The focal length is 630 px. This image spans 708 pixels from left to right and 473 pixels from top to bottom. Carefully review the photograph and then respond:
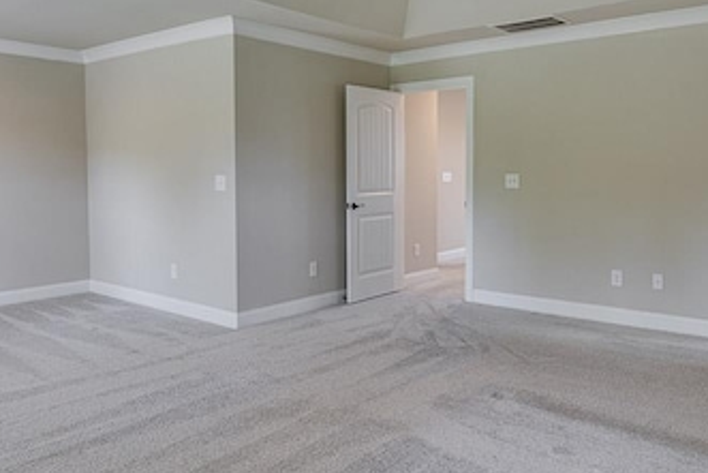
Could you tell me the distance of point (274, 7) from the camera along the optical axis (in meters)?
4.57

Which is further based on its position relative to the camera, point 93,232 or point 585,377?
point 93,232

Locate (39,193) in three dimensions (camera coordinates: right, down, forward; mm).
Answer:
(-3072, -430, 6184)

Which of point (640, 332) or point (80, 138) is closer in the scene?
point (640, 332)

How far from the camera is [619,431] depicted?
10.2 ft

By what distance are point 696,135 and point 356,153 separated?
2815mm

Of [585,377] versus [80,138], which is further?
[80,138]

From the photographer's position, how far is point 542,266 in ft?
18.3

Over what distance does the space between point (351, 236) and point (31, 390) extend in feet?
9.96

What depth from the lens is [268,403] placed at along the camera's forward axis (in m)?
3.48

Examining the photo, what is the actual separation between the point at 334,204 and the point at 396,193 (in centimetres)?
78

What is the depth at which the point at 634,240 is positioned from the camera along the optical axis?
5063 mm

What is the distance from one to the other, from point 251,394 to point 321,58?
3.27m

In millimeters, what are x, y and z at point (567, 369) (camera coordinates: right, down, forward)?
(1366, 838, 4043)

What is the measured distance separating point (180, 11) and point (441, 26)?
7.04 ft

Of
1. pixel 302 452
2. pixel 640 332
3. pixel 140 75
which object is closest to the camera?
pixel 302 452

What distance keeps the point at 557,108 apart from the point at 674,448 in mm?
3254

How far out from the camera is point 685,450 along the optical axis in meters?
2.89

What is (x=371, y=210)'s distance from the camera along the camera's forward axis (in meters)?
6.11

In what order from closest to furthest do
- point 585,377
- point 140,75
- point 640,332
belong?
point 585,377, point 640,332, point 140,75

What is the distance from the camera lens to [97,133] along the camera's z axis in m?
6.38

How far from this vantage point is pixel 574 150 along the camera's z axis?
17.5ft

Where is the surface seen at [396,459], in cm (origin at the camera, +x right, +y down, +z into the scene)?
(19, 97, 282)
